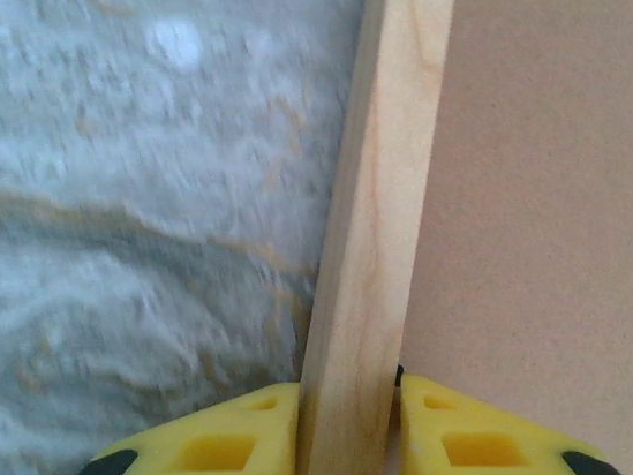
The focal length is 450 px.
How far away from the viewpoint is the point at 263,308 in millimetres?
96

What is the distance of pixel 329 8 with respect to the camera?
0.332 ft

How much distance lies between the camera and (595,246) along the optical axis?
11.2cm

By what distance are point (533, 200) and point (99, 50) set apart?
0.101 m

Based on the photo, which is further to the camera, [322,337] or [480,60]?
[480,60]

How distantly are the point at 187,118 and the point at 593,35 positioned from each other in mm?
106

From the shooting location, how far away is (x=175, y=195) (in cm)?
9.1

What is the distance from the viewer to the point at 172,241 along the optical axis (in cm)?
9.1

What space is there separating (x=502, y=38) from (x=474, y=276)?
60 mm

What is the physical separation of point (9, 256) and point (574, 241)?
0.124 metres

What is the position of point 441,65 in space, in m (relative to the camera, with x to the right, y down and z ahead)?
(0.025, -0.035, 0.090)

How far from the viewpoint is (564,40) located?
4.46 inches

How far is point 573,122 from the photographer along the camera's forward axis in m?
0.113

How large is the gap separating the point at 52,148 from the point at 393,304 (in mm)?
70

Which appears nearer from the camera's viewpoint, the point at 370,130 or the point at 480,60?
the point at 370,130

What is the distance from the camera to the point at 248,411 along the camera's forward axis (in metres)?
0.076

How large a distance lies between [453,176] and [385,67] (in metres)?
0.033

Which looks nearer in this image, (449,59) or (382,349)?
(382,349)

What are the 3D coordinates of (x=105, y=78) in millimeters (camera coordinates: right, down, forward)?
(-40, -30, 88)

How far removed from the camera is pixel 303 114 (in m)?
0.099

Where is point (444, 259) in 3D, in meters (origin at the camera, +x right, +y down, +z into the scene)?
(0.030, 0.005, 0.105)
